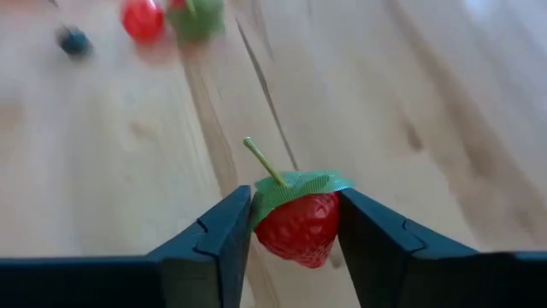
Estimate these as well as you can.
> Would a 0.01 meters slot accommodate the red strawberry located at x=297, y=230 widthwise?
no
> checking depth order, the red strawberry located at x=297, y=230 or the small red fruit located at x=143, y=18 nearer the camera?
the red strawberry
